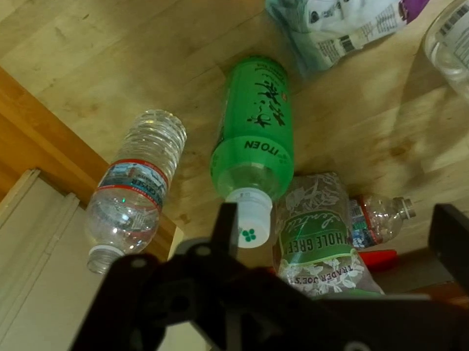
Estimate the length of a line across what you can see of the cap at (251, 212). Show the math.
Actual size ≈ 3.9 cm
Endpoints: (245, 187), (260, 245)
Apparent size = √((260 - 245)² + (245 - 187)²) = 60 px
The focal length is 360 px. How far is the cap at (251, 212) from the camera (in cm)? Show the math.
Distance = focal length × actual size / apparent size = 360 × 3.9 / 60 = 23.4 cm
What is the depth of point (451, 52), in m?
0.301
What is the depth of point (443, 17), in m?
0.329
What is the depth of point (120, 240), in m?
0.301
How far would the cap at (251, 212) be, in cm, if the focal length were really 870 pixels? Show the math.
Distance = focal length × actual size / apparent size = 870 × 3.9 / 60 = 56.5 cm
